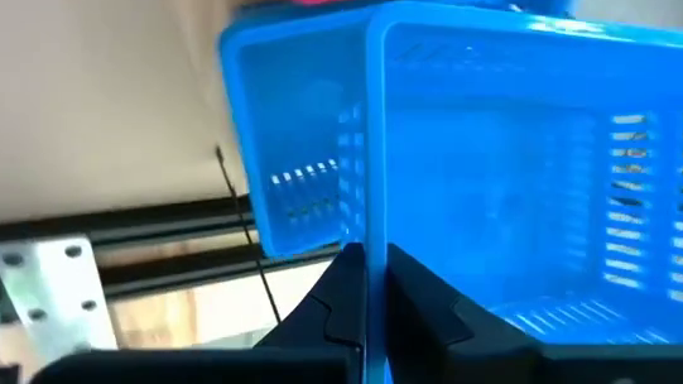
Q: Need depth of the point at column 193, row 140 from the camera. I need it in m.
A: Approx. 0.262 m.
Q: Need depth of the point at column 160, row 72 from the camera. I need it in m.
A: Approx. 0.229 m.
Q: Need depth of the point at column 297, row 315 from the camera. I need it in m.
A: Approx. 0.068 m.
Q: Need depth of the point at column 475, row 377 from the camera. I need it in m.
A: Approx. 0.048 m.
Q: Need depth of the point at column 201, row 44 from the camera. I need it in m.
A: Approx. 0.226 m.
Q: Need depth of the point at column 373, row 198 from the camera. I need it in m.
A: Approx. 0.085 m.
